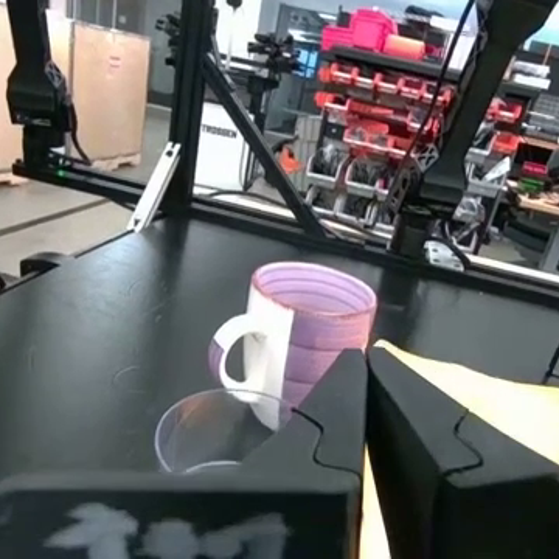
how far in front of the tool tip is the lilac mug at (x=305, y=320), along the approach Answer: 183 millimeters forward.
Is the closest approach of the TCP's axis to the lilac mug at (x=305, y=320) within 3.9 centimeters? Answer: No
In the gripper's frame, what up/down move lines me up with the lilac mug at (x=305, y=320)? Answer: 73 millimeters down.
